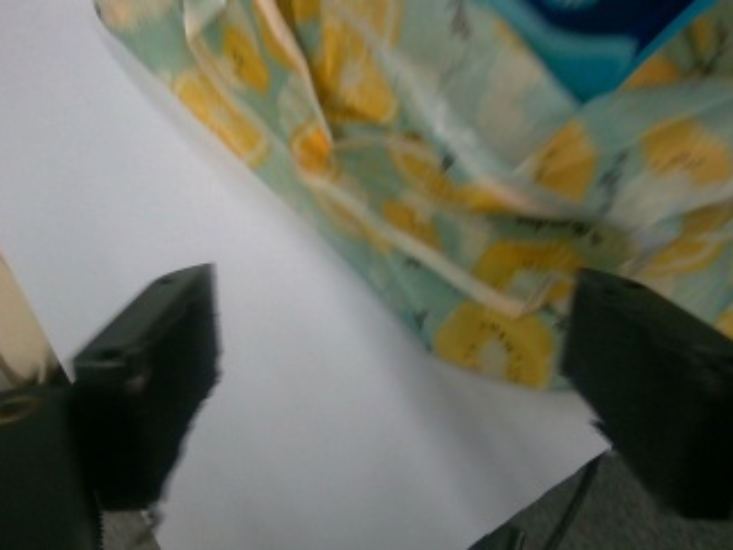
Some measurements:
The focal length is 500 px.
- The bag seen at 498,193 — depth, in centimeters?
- 13.8 cm.
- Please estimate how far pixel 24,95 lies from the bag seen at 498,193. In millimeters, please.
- Somewhere around 238 mm.
